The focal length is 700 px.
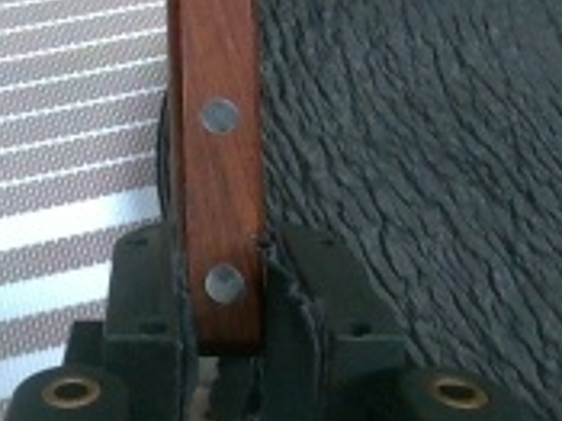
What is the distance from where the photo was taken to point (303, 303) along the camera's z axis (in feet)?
0.28

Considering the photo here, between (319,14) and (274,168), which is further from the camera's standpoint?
(319,14)

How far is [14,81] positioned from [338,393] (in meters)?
0.20

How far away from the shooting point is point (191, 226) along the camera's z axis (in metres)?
0.09

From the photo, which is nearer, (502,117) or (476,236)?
(476,236)

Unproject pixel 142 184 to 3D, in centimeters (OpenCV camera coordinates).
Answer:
(-4.5, -0.8, 22.2)

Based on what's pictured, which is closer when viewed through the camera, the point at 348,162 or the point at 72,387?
the point at 72,387

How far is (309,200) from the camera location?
217mm

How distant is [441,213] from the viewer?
0.751 feet

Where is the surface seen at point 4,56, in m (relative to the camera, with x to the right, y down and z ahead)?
(-0.097, -0.055, 0.237)

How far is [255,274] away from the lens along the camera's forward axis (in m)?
0.10

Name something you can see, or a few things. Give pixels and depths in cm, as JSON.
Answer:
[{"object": "dark round plate", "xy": [537, 181], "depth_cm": 24.3}, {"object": "wooden-handled knife", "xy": [213, 117], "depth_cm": 9.6}]

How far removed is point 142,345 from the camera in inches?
2.90

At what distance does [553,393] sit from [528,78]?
0.11 m

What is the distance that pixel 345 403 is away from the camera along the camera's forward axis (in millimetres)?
78

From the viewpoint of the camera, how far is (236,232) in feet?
0.31

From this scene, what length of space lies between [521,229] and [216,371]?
6.46 inches
